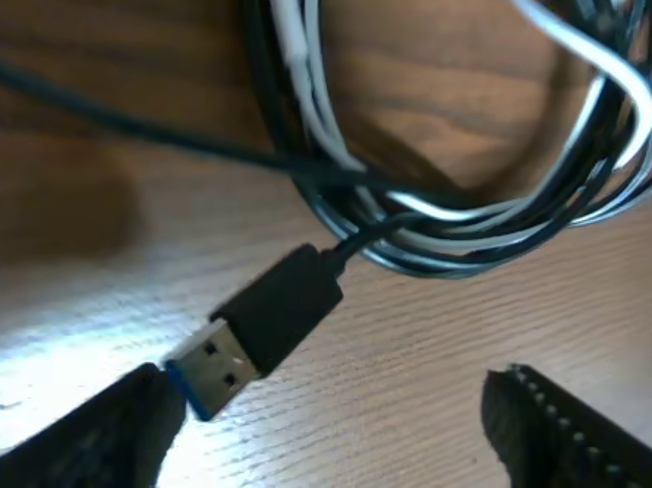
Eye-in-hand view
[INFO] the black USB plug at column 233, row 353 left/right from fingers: left 0.7 in
